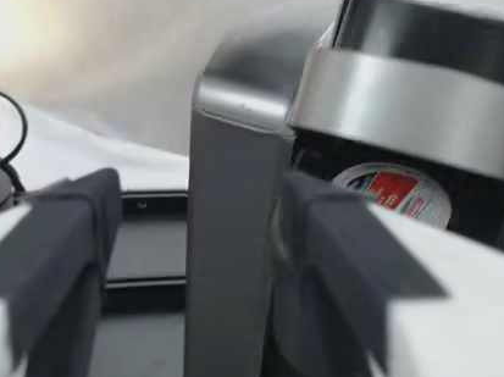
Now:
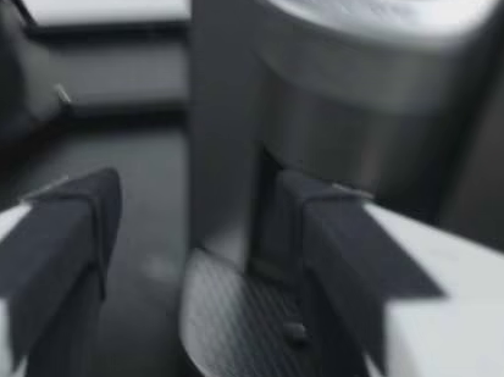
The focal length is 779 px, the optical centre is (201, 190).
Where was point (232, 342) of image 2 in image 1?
out of view
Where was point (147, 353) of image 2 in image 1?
out of view
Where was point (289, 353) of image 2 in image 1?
out of view
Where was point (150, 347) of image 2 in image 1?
out of view
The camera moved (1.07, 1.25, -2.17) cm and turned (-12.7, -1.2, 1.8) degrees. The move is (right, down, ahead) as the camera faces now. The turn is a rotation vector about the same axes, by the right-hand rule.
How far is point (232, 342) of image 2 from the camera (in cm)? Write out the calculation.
Same point in image 1: out of view, so can't triangulate
Depth by eye ≈ 49.8 cm
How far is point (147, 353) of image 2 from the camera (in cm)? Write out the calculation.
Same point in image 1: out of view, so can't triangulate
Depth by eye ≈ 52.5 cm
